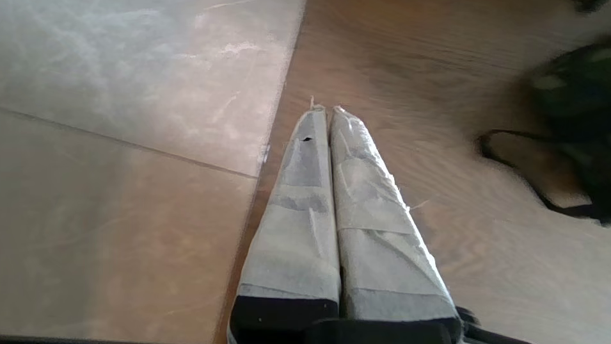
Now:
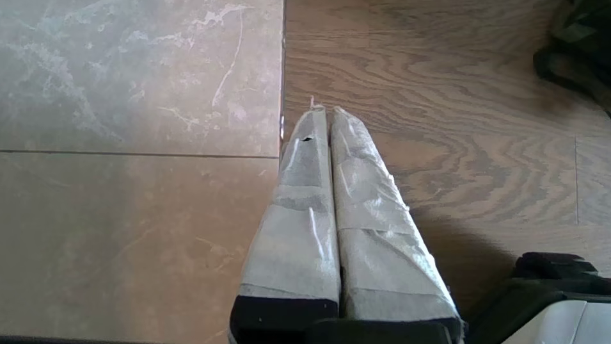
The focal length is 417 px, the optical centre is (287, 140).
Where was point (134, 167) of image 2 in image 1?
[134, 156]
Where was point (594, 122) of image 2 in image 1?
[510, 209]
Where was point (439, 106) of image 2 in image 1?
[394, 168]
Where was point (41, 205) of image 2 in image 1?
[45, 169]
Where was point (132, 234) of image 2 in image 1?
[118, 212]
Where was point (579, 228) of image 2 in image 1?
[479, 291]
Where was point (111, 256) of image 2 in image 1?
[95, 226]
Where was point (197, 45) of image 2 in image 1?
[212, 68]
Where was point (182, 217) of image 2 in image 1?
[164, 208]
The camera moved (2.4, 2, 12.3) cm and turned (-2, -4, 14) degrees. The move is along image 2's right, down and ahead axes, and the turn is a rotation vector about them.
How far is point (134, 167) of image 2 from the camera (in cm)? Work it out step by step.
In image 1: (134, 156)
Lens distortion: small
With the camera's turn undone = (134, 156) rotated by (2, 4, -14) degrees = (173, 174)
Parallax in x = 173 - 134 = 39 px
Pixels from centre = 173 - 287 = -114 px
Depth = (focal length · move right - pixels from centre · move ahead) / parallax = (417 · 2.4 - (-114) · 12.3) / 39 = (1000.8 - (-1402.2)) / 39 = 2403 / 39 = 61.6 cm
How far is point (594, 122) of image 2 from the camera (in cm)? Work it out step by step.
In image 1: (510, 209)
Lens distortion: small
With the camera's turn undone = (510, 209) rotated by (2, 4, -14) degrees = (557, 135)
Parallax in x = 557 - 594 = -37 px
Pixels from centre = 557 - 287 = 270 px
Depth = (focal length · move right - pixels from centre · move ahead) / parallax = (417 · 2.4 - 270 · 12.3) / (-37) = (1000.8 - 3321) / (-37) = -2320.2 / (-37) = 62.7 cm
